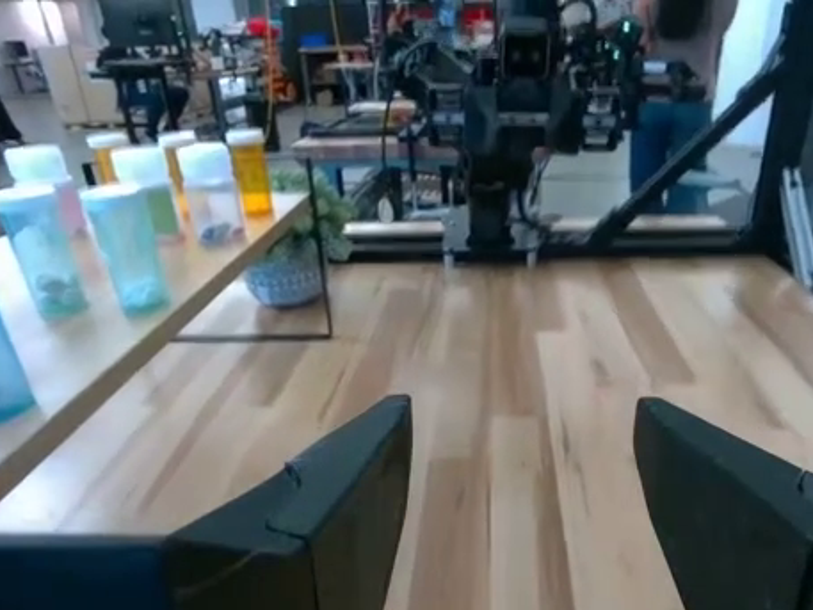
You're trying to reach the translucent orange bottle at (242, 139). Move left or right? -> Looks like left.
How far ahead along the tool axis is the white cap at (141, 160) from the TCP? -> 28.6 cm more.
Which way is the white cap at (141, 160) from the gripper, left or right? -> Left, judging by the image.
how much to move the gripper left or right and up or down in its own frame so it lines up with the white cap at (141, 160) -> It's 23.2 cm left and 2.9 cm up.
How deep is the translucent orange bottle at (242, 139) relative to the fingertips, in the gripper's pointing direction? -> Still 35.1 cm.
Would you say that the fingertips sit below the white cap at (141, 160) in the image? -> Yes.
